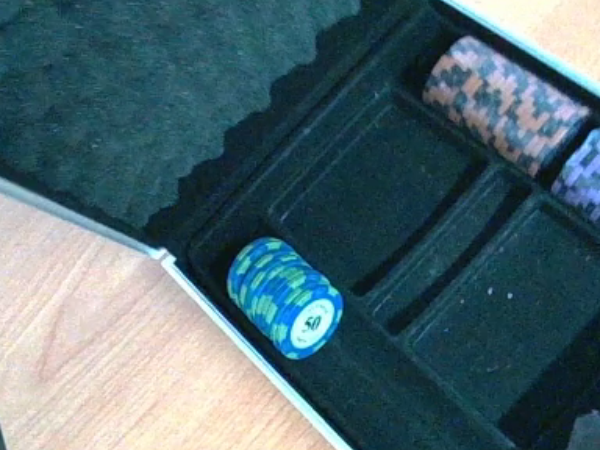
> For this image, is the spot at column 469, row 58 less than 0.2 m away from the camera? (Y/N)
N.
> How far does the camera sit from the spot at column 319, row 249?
0.318 m.
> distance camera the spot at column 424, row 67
0.323 m.
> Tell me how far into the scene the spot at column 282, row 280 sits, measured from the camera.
0.284 m.
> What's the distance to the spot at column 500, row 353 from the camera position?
0.285 m.
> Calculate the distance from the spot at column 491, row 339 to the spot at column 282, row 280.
0.102 m.
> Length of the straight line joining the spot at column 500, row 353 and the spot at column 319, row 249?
0.101 m.
